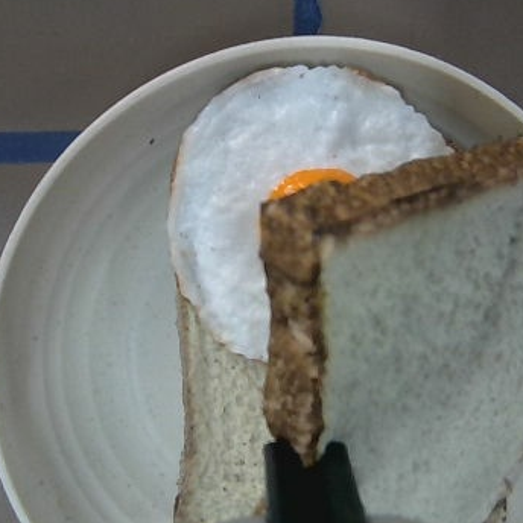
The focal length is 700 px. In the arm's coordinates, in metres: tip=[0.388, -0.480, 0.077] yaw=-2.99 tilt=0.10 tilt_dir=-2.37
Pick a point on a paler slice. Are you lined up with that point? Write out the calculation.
Paler slice: at (212, 462)
Going straight down, the gripper lands at: (276, 414)
Offset right in the picture ≈ -0.020 m
Offset up in the picture ≈ -0.015 m
Picture right, in the arm's axes = (cos(yaw), sin(yaw)) = (cos(-2.99), sin(-2.99)) = (-0.989, -0.151)
Picture up, in the arm's axes = (-sin(yaw), cos(yaw)) = (0.151, -0.989)
Move = offset right · picture right + offset up · picture up = -0.020 · (-0.989, -0.151) + (-0.015) · (0.151, -0.989) = (0.018, 0.018) m
Goal = tip + move = (0.388, -0.480) + (0.018, 0.018) = (0.406, -0.462) m
Length of the move = √(0.018² + 0.018²) = 0.025 m
Lined up (within 0.02 m)? 0.025 ≥ 0.02, so no
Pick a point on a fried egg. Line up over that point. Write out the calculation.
Fried egg: at (280, 155)
Going straight down, the gripper lands at: (276, 414)
Offset right in the picture ≈ 0.001 m
Offset up in the picture ≈ 0.080 m
Picture right, in the arm's axes = (cos(yaw), sin(yaw)) = (cos(-2.99), sin(-2.99)) = (-0.989, -0.151)
Picture up, in the arm's axes = (-sin(yaw), cos(yaw)) = (0.151, -0.989)
Move = offset right · picture right + offset up · picture up = 0.001 · (-0.989, -0.151) + 0.080 · (0.151, -0.989) = (0.011, -0.079) m
Goal = tip + move = (0.388, -0.480) + (0.011, -0.079) = (0.399, -0.559) m
Length of the move = √(0.011² + (-0.079)²) = 0.080 m
Lined up before the move (within 0.02 m)? 0.080 ≥ 0.02, so no
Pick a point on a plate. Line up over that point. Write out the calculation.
Plate: at (53, 371)
Going straight down, the gripper lands at: (276, 414)
Offset right in the picture ≈ -0.069 m
Offset up in the picture ≈ 0.015 m
Picture right, in the arm's axes = (cos(yaw), sin(yaw)) = (cos(-2.99), sin(-2.99)) = (-0.989, -0.151)
Picture up, in the arm's axes = (-sin(yaw), cos(yaw)) = (0.151, -0.989)
Move = offset right · picture right + offset up · picture up = -0.069 · (-0.989, -0.151) + 0.015 · (0.151, -0.989) = (0.071, -0.004) m
Goal = tip + move = (0.388, -0.480) + (0.071, -0.004) = (0.459, -0.484) m
Length of the move = √(0.071² + (-0.004)²) = 0.071 m
Lined up before the move (within 0.02 m)? 0.071 ≥ 0.02, so no
